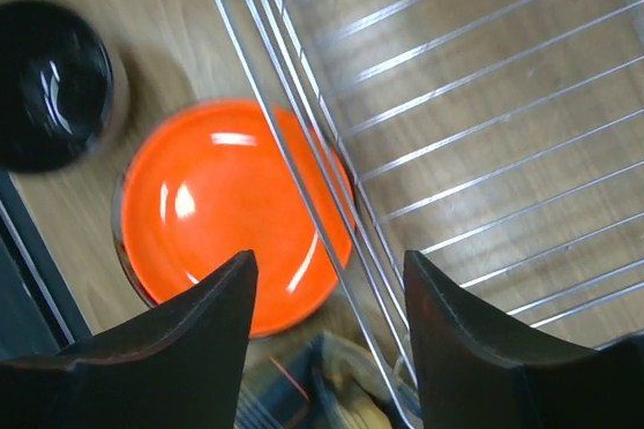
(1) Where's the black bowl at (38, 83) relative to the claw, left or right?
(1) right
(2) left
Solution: 2
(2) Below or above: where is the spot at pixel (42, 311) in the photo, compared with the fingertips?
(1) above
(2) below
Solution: 2
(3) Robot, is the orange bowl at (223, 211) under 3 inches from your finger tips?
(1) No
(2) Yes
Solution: 1
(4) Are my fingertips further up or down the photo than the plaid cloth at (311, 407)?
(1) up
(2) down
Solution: 1
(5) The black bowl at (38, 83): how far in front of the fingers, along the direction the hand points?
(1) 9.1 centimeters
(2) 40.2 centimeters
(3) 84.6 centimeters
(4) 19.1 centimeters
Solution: 4
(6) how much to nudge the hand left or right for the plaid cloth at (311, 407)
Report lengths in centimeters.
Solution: left by 1.6 centimeters
